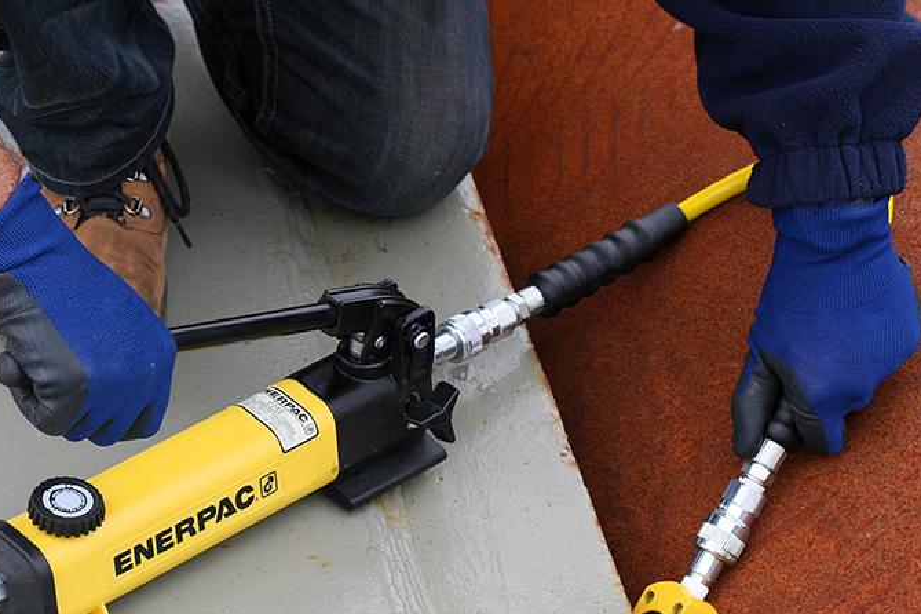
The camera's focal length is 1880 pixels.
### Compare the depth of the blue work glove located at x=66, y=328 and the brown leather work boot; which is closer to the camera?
blue work glove

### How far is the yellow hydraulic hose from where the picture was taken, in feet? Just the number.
4.6

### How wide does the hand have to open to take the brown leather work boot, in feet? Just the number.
0.3

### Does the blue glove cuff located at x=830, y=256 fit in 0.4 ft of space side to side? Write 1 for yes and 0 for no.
1

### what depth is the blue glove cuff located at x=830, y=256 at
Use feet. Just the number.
4.1

